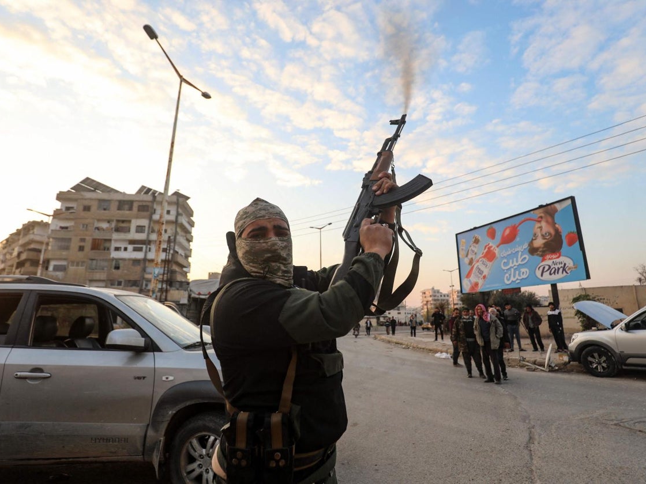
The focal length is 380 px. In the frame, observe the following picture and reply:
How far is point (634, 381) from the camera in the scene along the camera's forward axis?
8293mm

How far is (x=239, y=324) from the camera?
4.57 ft

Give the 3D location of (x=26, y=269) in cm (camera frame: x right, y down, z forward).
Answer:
(-5081, 481, 6528)

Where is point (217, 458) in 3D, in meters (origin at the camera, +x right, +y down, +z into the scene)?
(-0.46, 0.94, 1.65)

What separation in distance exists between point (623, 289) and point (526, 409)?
28.0 metres

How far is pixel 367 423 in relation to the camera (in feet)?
17.4

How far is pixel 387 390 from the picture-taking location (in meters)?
7.58

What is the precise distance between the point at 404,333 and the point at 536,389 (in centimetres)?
3019

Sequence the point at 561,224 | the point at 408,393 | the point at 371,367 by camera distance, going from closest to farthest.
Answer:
the point at 408,393, the point at 371,367, the point at 561,224

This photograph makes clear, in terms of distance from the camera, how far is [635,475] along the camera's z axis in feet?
11.2

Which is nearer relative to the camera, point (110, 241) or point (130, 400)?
point (130, 400)

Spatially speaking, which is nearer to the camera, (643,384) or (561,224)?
(643,384)

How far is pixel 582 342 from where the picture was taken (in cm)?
932

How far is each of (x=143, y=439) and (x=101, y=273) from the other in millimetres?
57325

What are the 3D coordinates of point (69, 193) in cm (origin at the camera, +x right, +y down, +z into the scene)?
(-3798, -721, 5704)

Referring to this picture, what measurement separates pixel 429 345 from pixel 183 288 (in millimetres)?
44377

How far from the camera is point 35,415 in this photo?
309cm

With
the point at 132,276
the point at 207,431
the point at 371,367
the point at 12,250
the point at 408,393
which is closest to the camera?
the point at 207,431

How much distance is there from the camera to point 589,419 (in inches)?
204

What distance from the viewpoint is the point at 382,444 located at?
14.4 ft

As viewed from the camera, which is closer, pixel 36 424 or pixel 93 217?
pixel 36 424

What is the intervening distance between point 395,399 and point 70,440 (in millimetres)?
5082

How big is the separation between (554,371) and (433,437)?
7.33 metres
